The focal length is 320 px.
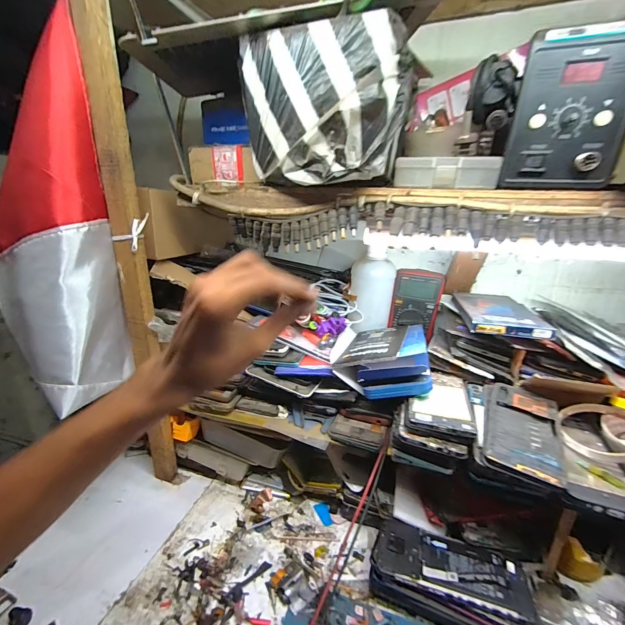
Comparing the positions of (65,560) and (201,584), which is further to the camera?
(65,560)

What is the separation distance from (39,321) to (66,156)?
196 millimetres

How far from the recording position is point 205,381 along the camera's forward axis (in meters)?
0.241

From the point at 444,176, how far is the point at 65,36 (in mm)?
433

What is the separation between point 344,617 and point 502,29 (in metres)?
0.837

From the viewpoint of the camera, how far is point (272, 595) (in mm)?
367

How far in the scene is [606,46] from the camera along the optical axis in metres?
0.304

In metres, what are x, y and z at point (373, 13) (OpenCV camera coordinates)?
(0.059, -0.285, 0.331)

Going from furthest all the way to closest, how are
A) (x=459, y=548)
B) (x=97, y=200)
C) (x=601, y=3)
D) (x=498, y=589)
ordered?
1. (x=601, y=3)
2. (x=97, y=200)
3. (x=459, y=548)
4. (x=498, y=589)

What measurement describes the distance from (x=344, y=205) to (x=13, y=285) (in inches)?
15.95

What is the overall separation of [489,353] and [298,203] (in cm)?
34.4

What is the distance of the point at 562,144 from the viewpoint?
33.2cm

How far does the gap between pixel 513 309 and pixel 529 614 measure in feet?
1.234

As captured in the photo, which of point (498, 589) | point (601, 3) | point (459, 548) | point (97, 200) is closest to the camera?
point (498, 589)

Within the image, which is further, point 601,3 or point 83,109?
point 601,3

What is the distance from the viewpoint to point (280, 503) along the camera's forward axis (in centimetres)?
49.7

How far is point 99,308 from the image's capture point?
420mm

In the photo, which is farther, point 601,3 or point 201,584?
point 601,3

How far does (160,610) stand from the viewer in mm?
350

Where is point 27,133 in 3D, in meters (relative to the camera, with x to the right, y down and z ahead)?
(-0.313, -0.194, 0.359)

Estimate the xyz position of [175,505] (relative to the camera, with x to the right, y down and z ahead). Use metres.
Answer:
(-0.222, 0.314, 0.500)

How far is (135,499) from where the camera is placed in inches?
20.34

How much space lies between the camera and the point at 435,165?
1.205 ft
